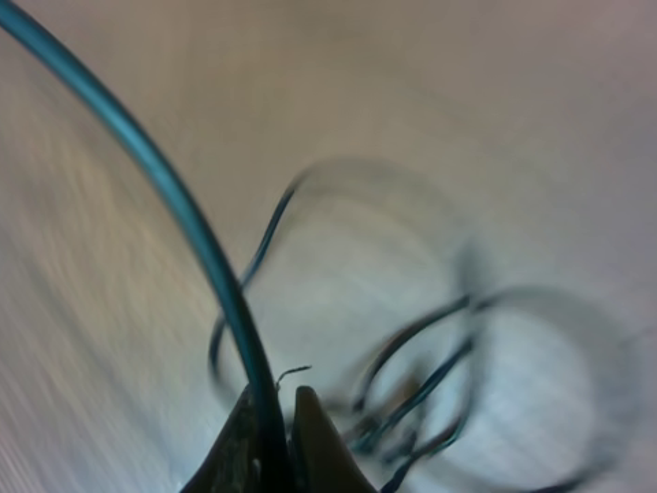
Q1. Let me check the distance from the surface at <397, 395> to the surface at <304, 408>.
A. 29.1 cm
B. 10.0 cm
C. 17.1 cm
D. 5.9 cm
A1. C. 17.1 cm

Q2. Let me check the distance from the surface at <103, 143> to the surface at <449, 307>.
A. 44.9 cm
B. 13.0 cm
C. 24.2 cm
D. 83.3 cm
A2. C. 24.2 cm

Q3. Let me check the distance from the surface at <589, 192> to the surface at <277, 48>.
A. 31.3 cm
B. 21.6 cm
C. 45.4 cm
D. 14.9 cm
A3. B. 21.6 cm

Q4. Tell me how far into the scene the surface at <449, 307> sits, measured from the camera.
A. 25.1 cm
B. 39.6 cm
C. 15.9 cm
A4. A. 25.1 cm

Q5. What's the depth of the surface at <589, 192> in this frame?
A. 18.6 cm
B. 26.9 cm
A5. B. 26.9 cm

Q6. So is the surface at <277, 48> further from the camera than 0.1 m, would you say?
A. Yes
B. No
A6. A. Yes

